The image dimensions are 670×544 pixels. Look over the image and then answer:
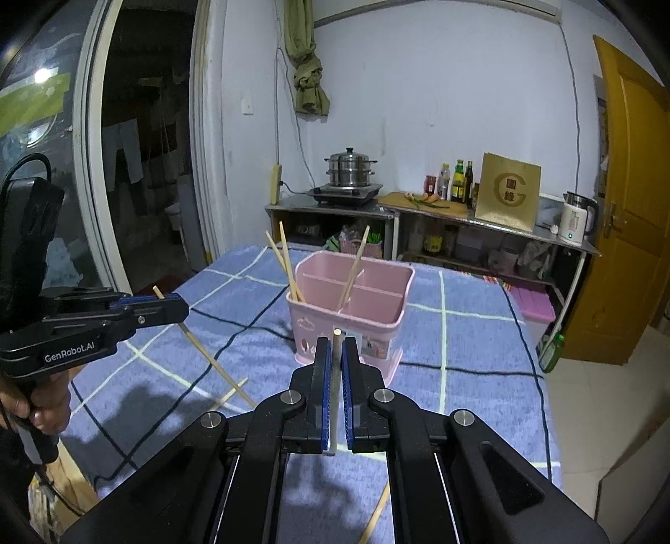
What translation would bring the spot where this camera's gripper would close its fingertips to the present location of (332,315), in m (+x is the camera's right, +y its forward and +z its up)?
(-0.002, 0.167, -0.003)

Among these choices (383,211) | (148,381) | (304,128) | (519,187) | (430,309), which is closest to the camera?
(148,381)

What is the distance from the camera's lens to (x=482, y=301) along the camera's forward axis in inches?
18.99

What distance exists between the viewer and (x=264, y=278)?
1.951 ft

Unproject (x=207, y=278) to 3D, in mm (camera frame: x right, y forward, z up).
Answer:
(-325, 609, 8)

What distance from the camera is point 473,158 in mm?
1240

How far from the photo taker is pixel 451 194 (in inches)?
54.04

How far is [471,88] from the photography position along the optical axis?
1037mm

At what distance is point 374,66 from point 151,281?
2592 mm

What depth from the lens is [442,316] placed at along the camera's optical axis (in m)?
0.452

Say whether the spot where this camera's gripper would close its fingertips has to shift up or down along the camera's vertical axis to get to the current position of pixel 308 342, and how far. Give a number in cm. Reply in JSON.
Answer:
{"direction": "down", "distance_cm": 4.8}

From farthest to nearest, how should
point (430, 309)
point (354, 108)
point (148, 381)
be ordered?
point (354, 108)
point (430, 309)
point (148, 381)

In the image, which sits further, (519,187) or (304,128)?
(304,128)

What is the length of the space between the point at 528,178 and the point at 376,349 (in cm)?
107.2

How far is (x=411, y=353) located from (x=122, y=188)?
142.29 inches

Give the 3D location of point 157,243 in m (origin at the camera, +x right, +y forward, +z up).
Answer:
(-2.402, 2.907, 0.513)

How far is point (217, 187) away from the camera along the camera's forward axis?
3.767 feet

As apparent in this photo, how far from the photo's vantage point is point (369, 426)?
0.224ft

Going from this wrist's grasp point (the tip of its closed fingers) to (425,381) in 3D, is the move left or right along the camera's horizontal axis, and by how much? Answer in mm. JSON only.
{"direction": "right", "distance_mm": 126}

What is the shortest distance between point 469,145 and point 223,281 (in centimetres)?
148.2

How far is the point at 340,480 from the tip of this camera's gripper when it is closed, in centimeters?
18.8

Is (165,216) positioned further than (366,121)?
Yes

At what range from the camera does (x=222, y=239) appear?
50.62 inches

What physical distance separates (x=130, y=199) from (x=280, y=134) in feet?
8.452

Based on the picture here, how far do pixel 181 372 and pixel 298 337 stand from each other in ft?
0.654

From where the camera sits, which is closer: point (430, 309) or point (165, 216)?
point (430, 309)

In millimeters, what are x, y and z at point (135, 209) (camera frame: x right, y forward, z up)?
(-2623, 2563, 956)
